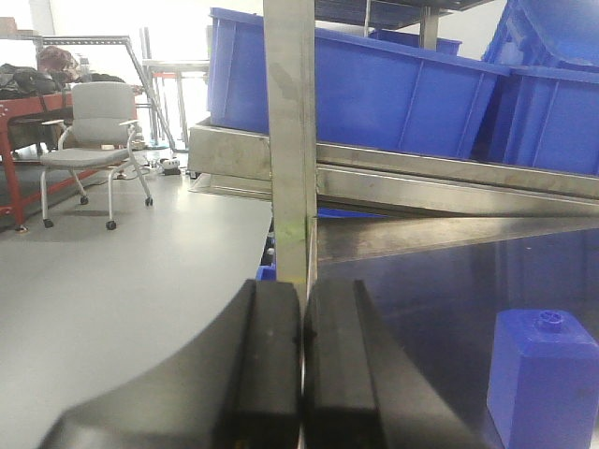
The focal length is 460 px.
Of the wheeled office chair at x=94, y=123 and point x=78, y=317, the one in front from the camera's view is point x=78, y=317.
